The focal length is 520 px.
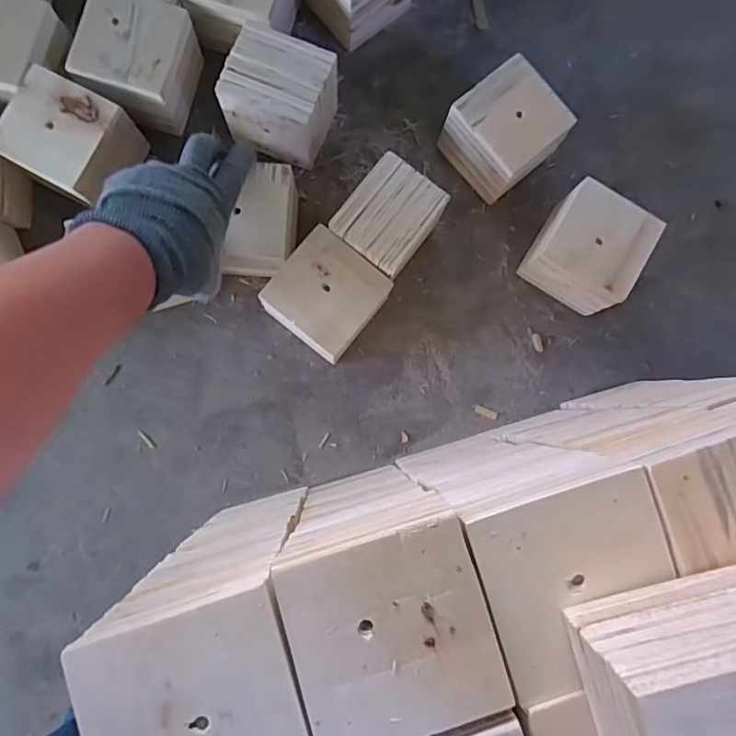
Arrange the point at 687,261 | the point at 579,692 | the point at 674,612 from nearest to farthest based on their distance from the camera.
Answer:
the point at 674,612, the point at 579,692, the point at 687,261

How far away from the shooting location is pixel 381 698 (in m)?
0.231

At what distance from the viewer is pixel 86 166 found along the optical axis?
18.60 inches

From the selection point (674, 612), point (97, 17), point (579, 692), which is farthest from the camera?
point (97, 17)

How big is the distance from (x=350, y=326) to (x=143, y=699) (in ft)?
1.058

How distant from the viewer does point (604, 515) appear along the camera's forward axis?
249mm

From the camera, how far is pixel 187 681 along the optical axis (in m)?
0.224

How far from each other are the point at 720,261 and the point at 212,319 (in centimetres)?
56.1

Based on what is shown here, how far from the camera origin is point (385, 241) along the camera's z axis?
472 millimetres

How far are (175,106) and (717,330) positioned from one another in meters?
0.625

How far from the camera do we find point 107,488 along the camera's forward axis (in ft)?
1.700

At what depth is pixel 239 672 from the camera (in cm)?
22.7

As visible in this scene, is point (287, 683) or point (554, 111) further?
point (554, 111)

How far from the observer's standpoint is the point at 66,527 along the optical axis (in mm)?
514

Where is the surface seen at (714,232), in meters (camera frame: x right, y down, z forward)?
(0.387, -0.152, 0.581)

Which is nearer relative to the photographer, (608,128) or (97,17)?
(97,17)

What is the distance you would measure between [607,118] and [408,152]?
23.4 centimetres

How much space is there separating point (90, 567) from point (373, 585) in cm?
39.8

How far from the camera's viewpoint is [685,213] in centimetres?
58.5

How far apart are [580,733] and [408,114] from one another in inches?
22.34

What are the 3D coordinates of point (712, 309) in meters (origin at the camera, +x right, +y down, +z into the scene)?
(0.383, -0.065, 0.578)

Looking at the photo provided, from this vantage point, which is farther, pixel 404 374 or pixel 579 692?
pixel 404 374

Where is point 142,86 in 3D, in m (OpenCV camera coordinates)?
(-0.214, -0.267, 0.491)
